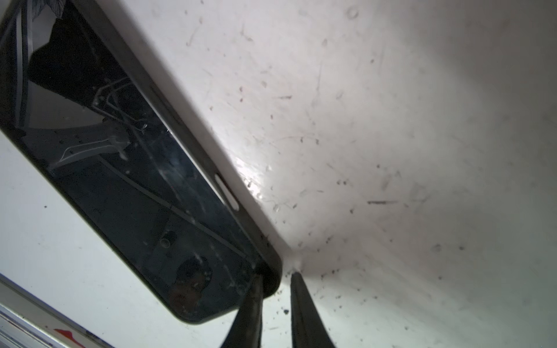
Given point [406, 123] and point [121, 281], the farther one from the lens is point [121, 281].
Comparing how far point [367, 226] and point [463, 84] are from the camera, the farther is point [367, 226].
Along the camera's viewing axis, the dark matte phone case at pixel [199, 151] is 8 cm out.
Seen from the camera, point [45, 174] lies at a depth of 10 cm.
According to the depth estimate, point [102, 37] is 7 cm from the camera.
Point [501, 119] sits 7 cm from the camera.
